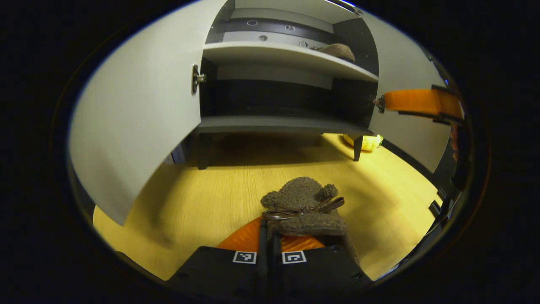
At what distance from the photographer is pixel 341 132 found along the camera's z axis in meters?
0.12

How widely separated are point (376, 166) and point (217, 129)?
20.4cm

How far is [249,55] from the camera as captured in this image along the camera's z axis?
3.97 inches

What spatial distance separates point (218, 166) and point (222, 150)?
35 mm

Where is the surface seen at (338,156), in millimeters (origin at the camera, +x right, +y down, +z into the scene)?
(93, 3, 168)

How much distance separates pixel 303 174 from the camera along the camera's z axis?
132 mm

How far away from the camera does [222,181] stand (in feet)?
0.37

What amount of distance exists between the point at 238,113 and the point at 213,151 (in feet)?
0.20

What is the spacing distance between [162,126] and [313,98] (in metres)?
0.22

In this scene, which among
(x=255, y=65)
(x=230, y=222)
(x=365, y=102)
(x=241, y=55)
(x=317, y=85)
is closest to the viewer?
(x=230, y=222)

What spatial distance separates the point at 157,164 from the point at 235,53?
129mm

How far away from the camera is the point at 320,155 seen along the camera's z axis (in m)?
0.17

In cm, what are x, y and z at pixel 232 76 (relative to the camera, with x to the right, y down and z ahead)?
(-5.8, -13.5, 16.9)

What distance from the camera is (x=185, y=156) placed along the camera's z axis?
0.14m

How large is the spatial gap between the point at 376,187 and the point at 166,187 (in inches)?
8.58

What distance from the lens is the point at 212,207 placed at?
8.7 cm

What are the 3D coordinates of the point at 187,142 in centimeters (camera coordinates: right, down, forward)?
(-10.5, -1.6, 14.8)

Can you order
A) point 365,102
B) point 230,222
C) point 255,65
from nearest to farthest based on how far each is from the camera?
point 230,222 → point 365,102 → point 255,65

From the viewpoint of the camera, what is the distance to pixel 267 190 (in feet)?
0.36

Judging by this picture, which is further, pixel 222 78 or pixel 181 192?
pixel 222 78

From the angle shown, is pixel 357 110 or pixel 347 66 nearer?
pixel 347 66

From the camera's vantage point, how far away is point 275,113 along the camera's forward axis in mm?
146

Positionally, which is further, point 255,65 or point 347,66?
point 255,65
